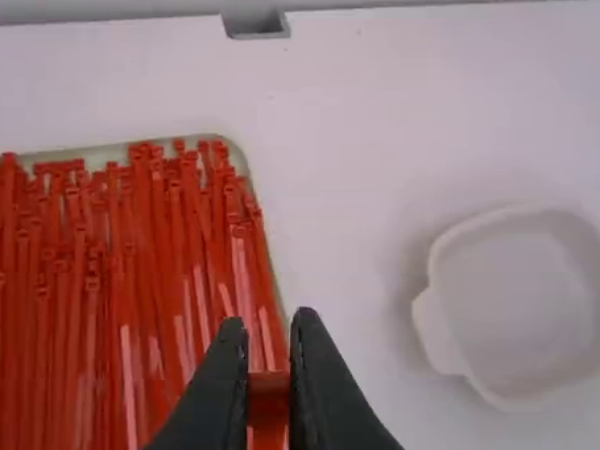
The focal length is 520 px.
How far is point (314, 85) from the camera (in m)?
0.49
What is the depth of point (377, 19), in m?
0.55
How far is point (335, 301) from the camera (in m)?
0.41
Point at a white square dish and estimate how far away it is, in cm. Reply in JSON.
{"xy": [435, 287], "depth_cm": 38.7}
